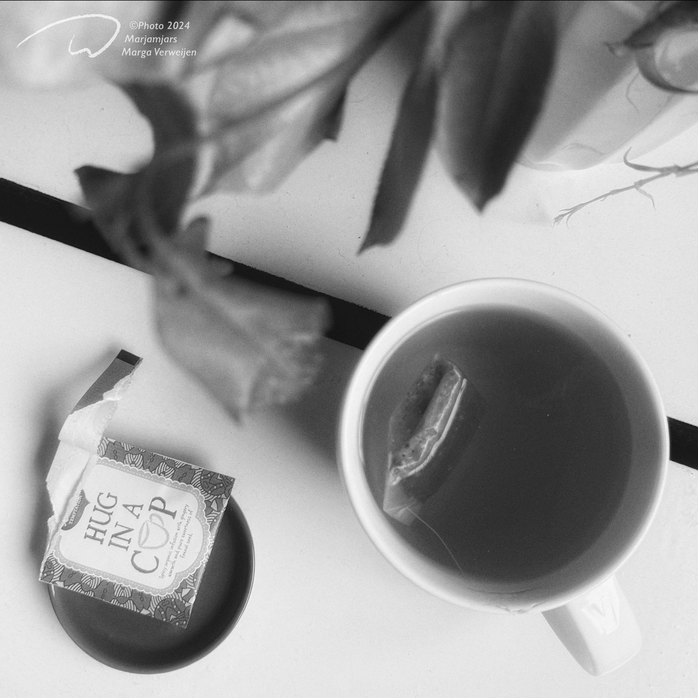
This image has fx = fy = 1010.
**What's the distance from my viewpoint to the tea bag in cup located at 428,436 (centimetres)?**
30.7cm

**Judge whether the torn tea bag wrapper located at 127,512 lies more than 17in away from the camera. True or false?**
false

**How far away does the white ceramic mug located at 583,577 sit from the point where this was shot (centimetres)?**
28.7cm

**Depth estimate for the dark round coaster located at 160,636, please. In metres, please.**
0.333m

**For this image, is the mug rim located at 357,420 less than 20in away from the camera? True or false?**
true

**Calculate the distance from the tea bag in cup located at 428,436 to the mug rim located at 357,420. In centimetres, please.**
2.9cm

